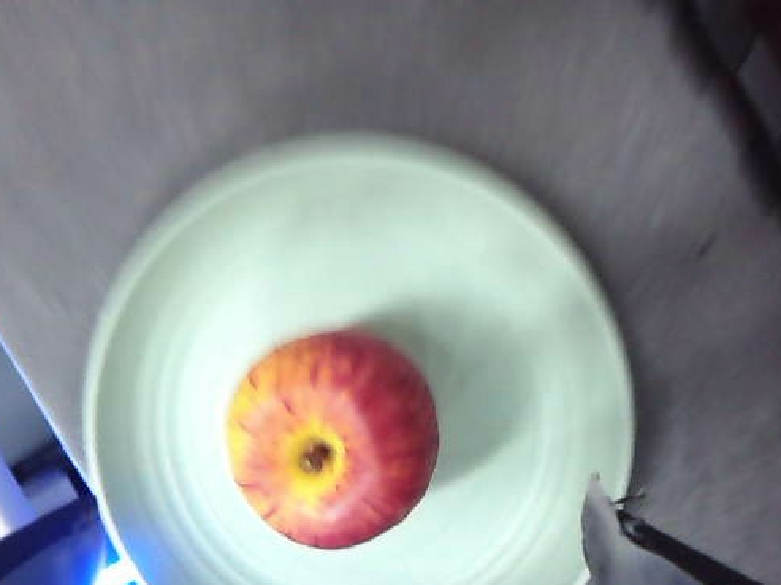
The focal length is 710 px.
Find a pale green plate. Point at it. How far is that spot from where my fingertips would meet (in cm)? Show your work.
Where the fingertips would meet: at (347, 516), depth ~ 13.4 cm
Pale green plate: at (495, 317), depth ~ 27.2 cm
Ahead = object depth - fingertip depth = 27.2 - 13.4 = 13.8 cm
Right of the fingertips ~ 5.6 cm
Down from the fingertips ~ -4.9 cm
Distance = sqrt(ahead**2 + right**2 + down**2) = sqrt(13.8**2 + 5.6**2 + (-4.9)**2) = 15.7 cm
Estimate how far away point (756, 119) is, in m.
0.243
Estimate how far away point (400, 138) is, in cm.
27.4
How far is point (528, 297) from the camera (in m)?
0.265
